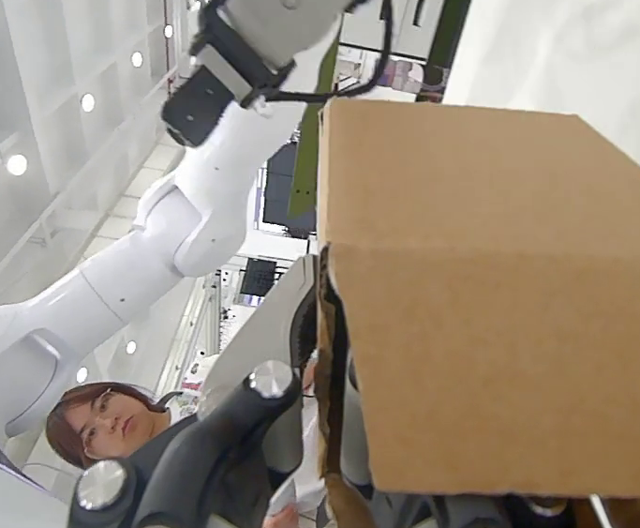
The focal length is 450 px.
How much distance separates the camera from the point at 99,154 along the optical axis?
5.178 m

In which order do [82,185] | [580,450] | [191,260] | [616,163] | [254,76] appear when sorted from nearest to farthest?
[580,450] < [616,163] < [254,76] < [191,260] < [82,185]

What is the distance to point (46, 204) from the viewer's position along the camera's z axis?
471.9cm

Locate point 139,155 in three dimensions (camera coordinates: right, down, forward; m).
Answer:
(-2.311, -1.415, 5.771)

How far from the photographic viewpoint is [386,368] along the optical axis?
0.212ft

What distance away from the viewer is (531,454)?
61 mm

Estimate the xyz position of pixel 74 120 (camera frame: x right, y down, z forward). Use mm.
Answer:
(-2645, -1559, 4827)

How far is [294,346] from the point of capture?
0.094 m

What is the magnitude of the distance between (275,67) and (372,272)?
17.2cm

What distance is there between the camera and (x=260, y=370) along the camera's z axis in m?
0.086

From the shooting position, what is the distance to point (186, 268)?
532mm

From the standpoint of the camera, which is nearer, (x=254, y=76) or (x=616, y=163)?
(x=616, y=163)

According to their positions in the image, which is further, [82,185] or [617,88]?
[82,185]

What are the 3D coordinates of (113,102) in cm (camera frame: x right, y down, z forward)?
(-242.6, -191.5, 526.2)

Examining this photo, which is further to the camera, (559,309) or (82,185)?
(82,185)

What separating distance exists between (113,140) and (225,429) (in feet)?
19.565

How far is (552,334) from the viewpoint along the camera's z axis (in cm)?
6.6

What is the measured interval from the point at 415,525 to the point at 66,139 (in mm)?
5613

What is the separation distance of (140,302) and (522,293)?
21.26 inches

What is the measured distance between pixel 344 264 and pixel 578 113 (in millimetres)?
254

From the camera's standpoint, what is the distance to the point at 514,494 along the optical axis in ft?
0.210

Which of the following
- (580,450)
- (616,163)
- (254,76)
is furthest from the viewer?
(254,76)
